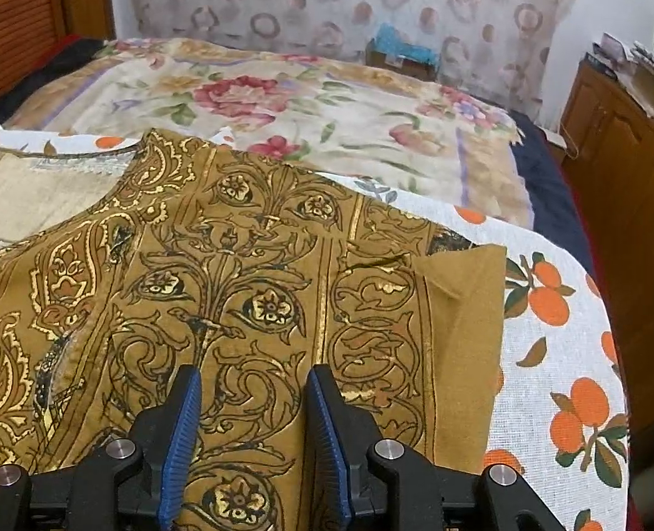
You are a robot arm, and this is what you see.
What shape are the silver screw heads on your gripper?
Round
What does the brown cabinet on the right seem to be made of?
It seems to be made of wood.
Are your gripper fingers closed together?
No, the two fingers are spread apart.
Tell me the distance from the camera to point (5, 318).
Approximately 11.6 centimetres.
